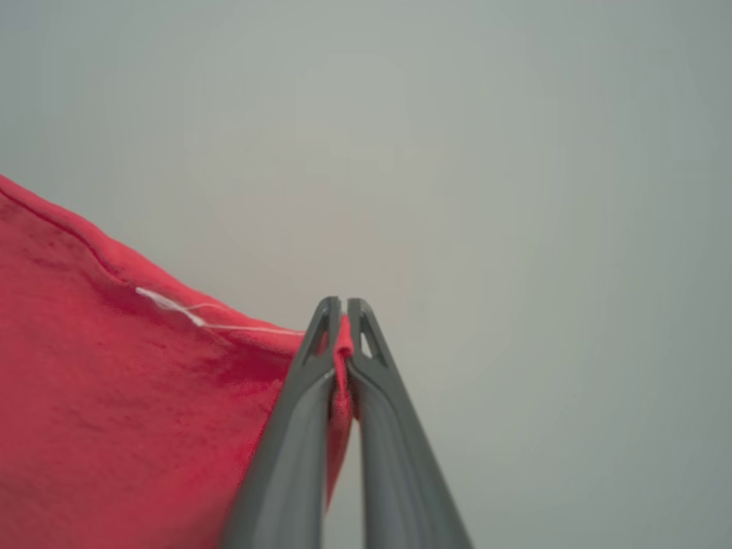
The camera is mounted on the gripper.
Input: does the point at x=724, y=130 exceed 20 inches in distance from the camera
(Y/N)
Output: N.
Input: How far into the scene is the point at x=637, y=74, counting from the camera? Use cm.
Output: 35.7 centimeters.
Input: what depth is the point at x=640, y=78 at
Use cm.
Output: 35.7 centimeters.
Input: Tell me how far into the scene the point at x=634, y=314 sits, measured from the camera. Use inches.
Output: 15.0 inches.
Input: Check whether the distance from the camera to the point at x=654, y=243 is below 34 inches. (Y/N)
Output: Y.
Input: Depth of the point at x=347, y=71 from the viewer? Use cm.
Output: 38.5 centimeters.
